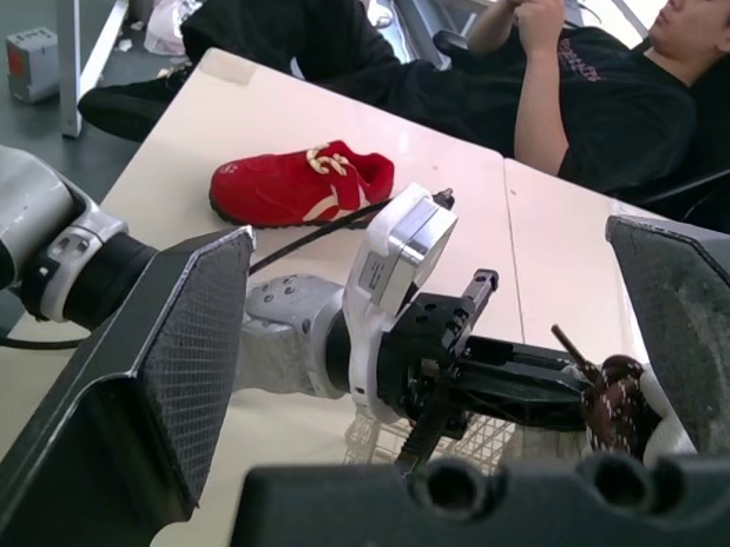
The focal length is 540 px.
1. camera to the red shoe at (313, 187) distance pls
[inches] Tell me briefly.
The estimated depth of the red shoe at (313, 187) from the camera is 18.9 inches.
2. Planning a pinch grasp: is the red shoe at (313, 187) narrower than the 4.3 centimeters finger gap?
No
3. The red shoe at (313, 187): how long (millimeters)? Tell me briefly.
At full length, the red shoe at (313, 187) measures close to 166 millimeters.
